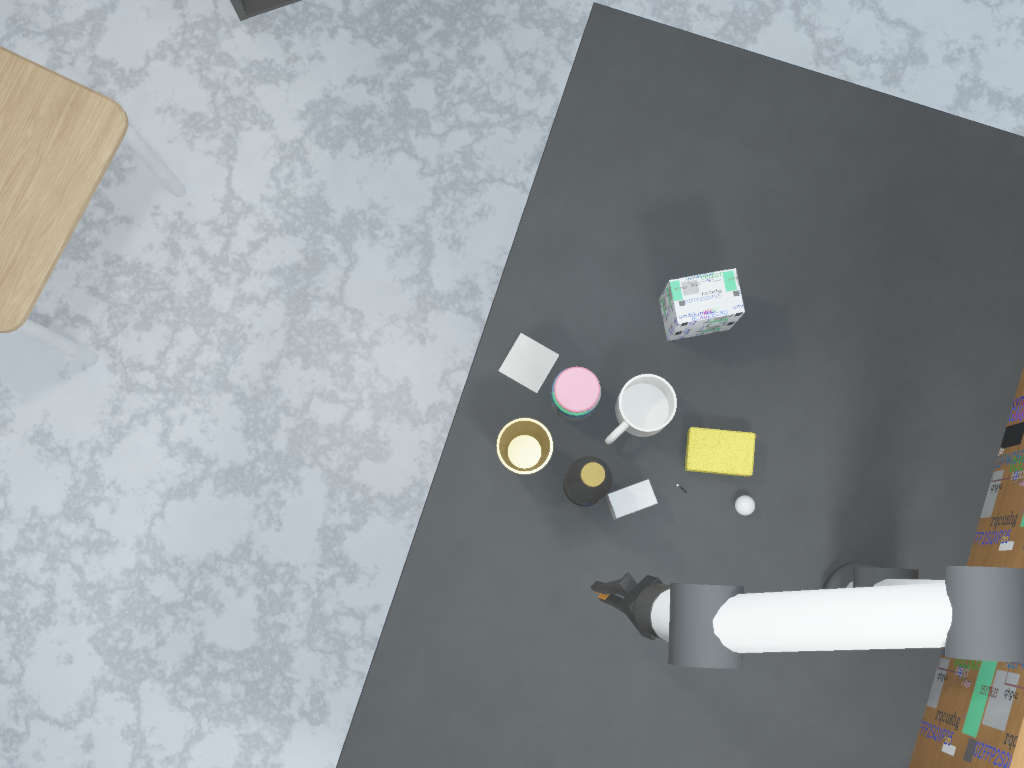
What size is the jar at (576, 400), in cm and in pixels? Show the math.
Physical size ≈ 7.3 cm
Edge pixels: (576, 367), (576, 420)
Size in the image = 420 - 367 = 53 px
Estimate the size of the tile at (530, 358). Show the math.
Physical size ≈ 6.2 cm
Edge pixels: (518, 381), (539, 344)
Size in the image = √((539 - 518)² + (381 - 344)²) = 43 px
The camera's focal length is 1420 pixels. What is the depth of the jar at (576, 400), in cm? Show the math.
Distance = focal length × physical size / size in the image = 1420 × 7.3 / 53 = 195.6 cm
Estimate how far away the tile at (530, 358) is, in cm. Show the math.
Distance = focal length × physical size / size in the image = 1420 × 6.2 / 43 = 204.7 cm
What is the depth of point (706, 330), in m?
1.994
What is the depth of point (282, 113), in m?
2.878
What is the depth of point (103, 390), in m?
2.806
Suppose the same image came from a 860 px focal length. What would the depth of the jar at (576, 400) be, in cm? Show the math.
Distance = focal length × physical size / size in the image = 860 × 7.3 / 53 = 118.5 cm
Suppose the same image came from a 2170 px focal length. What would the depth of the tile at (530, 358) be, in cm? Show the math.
Distance = focal length × physical size / size in the image = 2170 × 6.2 / 43 = 312.9 cm
